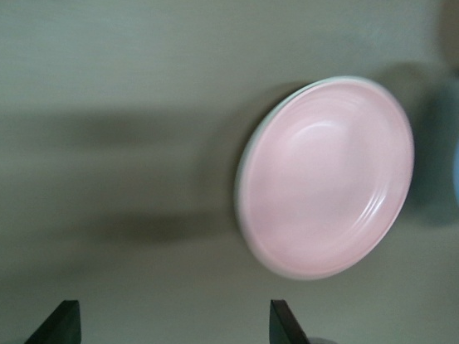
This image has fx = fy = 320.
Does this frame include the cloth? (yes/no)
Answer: No
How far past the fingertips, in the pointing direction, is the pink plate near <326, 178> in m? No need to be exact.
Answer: Approximately 0.17 m.
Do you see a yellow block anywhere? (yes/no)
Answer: No
